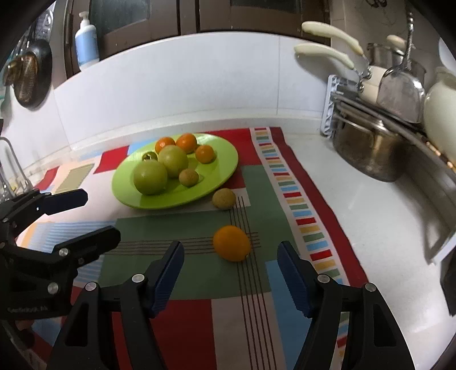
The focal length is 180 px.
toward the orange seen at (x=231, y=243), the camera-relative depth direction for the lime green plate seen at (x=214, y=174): closer
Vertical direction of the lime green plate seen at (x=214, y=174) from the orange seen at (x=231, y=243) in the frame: up
